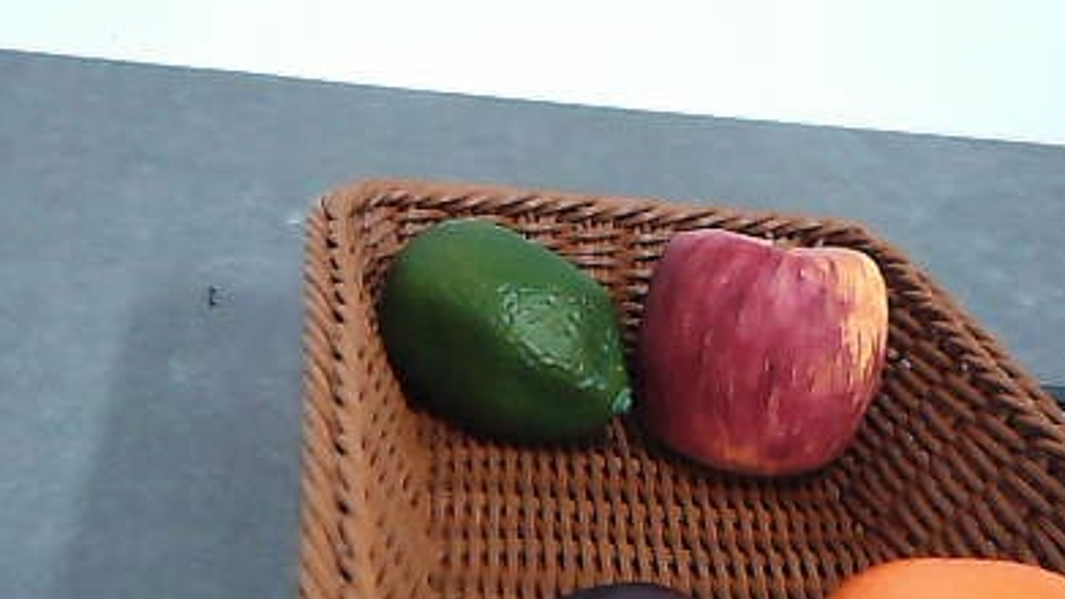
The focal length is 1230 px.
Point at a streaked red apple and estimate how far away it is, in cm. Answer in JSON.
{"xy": [761, 347], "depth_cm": 33.6}
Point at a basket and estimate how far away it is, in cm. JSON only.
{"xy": [439, 532], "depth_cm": 33.7}
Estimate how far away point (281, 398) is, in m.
0.405
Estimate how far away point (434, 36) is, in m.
0.696
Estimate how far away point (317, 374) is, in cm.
29.4
